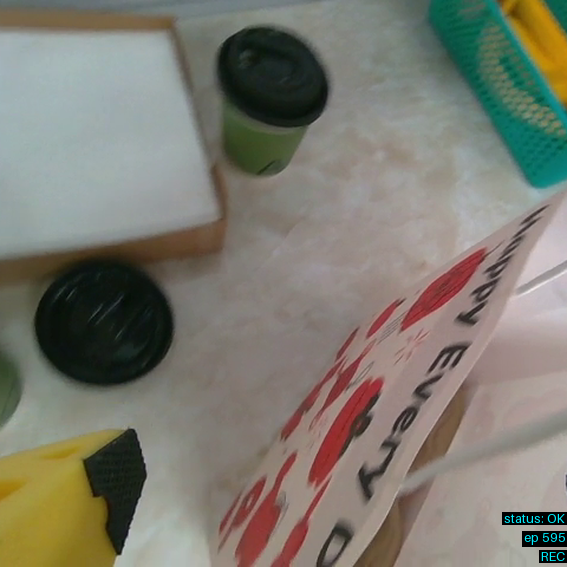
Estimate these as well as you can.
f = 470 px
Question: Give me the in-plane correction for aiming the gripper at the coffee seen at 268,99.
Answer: 63 mm left, 47 mm up

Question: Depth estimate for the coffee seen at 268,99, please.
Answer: 332 mm

